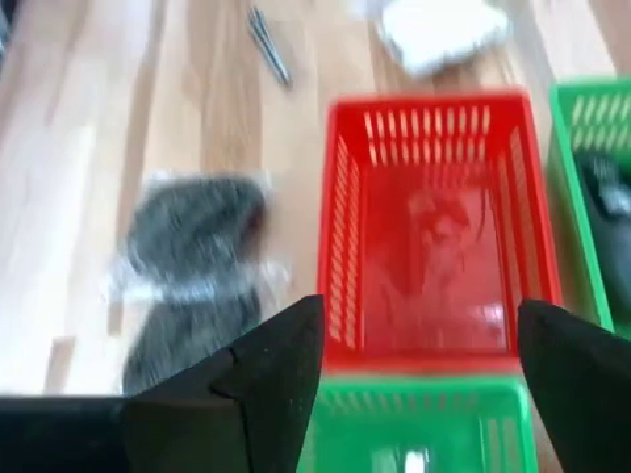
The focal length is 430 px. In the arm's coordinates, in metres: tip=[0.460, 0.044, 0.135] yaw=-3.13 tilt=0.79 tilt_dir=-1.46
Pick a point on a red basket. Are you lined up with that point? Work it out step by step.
Red basket: at (437, 251)
Where the gripper would land if it went straight down: (423, 363)
Gap right in the picture ≈ 0.012 m
Gap up in the picture ≈ 0.075 m
Picture right, in the arm's axes = (cos(yaw), sin(yaw)) = (cos(-3.13), sin(-3.13)) = (-1.000, -0.012)
Picture up, in the arm's axes = (-sin(yaw), cos(yaw)) = (0.012, -1.000)
Move = gap right × picture right + gap up × picture up = 0.012 × (-1.000, -0.012) + 0.075 × (0.012, -1.000) = (-0.011, -0.075) m
Target = tip + move = (0.460, 0.044) + (-0.011, -0.075) = (0.449, -0.031) m
Length of the move = √((-0.011)² + (-0.075)²) = 0.076 m
Lined up (within 0.02 m)? 0.076 ≥ 0.02, so no
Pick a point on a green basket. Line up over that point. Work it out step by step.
Green basket: at (609, 112)
Where the gripper would land if it went straight down: (423, 363)
Gap right in the picture ≈ 0.116 m
Gap up in the picture ≈ 0.144 m
Picture right, in the arm's axes = (cos(yaw), sin(yaw)) = (cos(-3.13), sin(-3.13)) = (-1.000, -0.012)
Picture up, in the arm's axes = (-sin(yaw), cos(yaw)) = (0.012, -1.000)
Move = gap right × picture right + gap up × picture up = 0.116 × (-1.000, -0.012) + 0.144 × (0.012, -1.000) = (-0.114, -0.145) m
Target = tip + move = (0.460, 0.044) + (-0.114, -0.145) = (0.346, -0.101) m
Length of the move = √((-0.114)² + (-0.145)²) = 0.184 m
Lined up before the move (within 0.02 m)? 0.184 ≥ 0.02, so no
